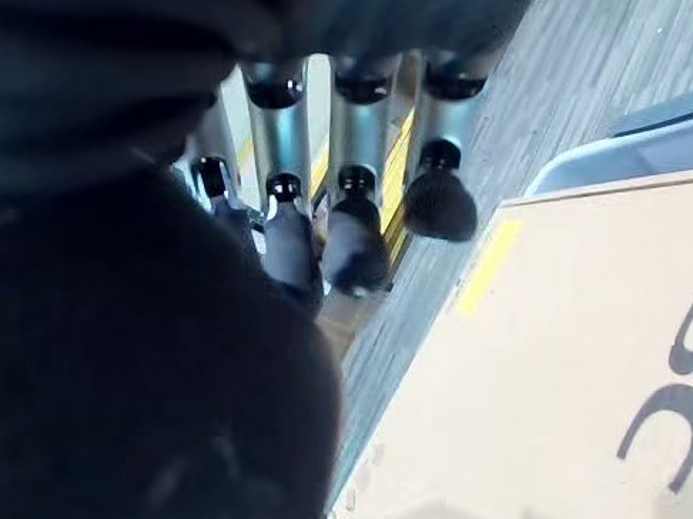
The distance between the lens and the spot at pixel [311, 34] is 7.7 cm.
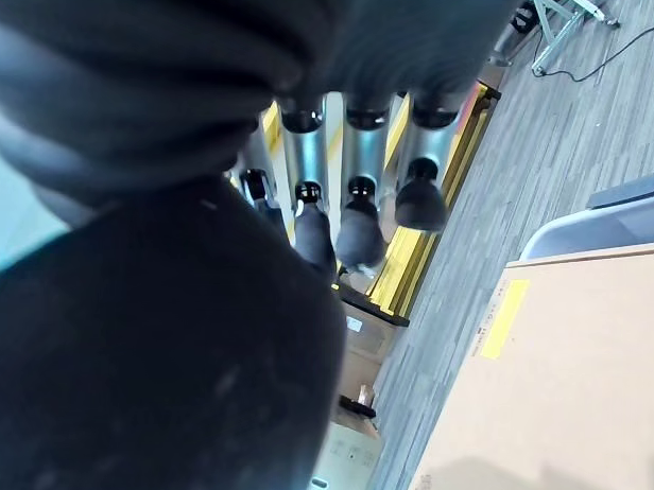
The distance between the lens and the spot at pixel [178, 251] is 6.6 cm.
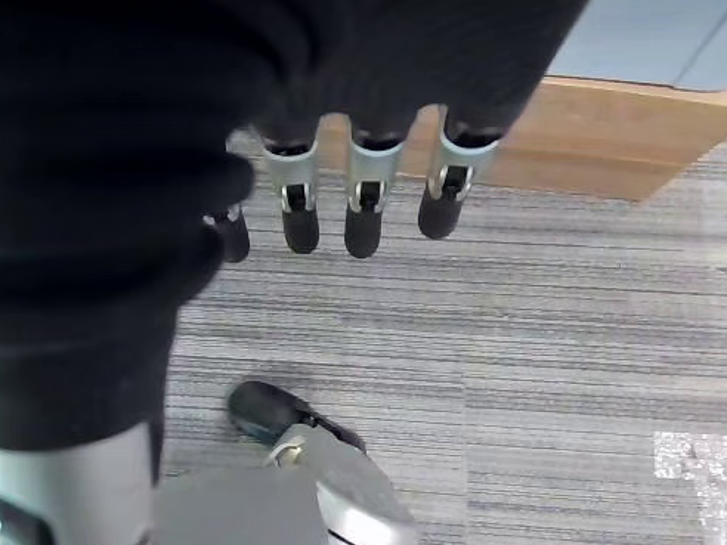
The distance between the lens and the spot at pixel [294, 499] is 22.0 cm.
